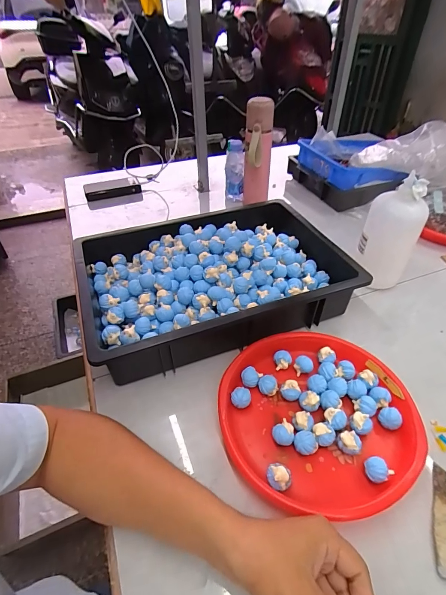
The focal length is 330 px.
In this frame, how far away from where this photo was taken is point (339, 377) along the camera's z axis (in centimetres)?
48.3

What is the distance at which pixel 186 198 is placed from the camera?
91.5cm

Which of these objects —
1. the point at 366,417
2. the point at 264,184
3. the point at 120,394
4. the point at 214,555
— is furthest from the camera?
the point at 264,184

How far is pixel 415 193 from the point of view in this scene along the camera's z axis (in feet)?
1.776

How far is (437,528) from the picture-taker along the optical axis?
1.168 ft

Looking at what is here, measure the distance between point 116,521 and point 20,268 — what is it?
74.39 inches

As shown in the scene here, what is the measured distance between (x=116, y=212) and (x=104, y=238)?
0.943 ft

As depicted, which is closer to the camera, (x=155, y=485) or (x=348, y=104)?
(x=155, y=485)

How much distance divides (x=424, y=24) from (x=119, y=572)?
2679 millimetres

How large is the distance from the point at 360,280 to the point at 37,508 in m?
1.117

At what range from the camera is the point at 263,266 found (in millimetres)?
577

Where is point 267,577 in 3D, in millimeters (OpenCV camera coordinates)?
(36, 228, 271)

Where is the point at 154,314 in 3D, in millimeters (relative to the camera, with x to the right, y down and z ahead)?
(-108, 27, 525)

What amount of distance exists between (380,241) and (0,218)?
2521mm

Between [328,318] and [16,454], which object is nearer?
[16,454]

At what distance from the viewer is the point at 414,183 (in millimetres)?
541

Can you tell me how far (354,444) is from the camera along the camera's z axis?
1.322ft

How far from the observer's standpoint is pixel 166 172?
115.9 centimetres

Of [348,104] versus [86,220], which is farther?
[348,104]

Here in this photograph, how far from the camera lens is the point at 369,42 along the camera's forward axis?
79.83 inches

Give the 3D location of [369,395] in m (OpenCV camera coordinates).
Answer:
(0.204, 0.136, 0.462)

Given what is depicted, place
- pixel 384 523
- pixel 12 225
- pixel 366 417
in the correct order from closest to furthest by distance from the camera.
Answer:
pixel 384 523, pixel 366 417, pixel 12 225

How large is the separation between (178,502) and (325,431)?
0.199 metres
